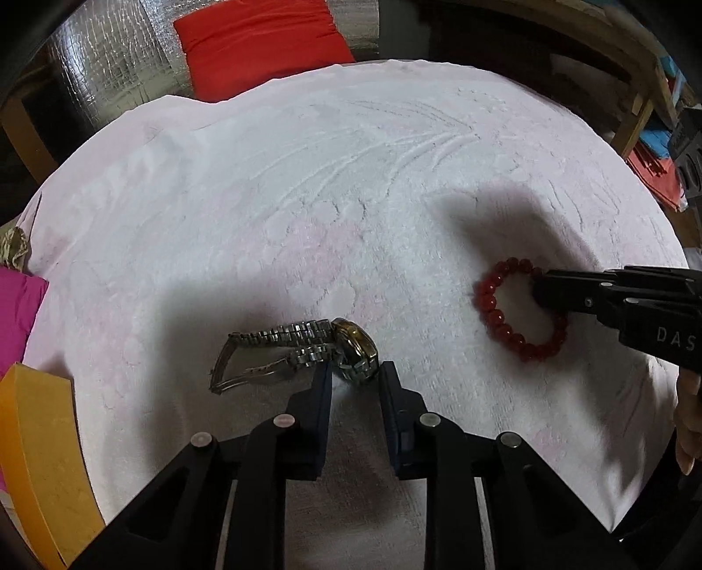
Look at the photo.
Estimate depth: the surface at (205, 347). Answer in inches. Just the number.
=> 5.4
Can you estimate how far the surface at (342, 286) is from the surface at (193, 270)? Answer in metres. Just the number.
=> 0.104
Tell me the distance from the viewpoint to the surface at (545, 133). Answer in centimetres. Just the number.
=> 22.9
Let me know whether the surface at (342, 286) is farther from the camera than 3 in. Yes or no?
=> yes
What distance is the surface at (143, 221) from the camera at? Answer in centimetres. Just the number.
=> 19.8
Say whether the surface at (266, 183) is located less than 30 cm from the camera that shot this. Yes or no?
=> yes
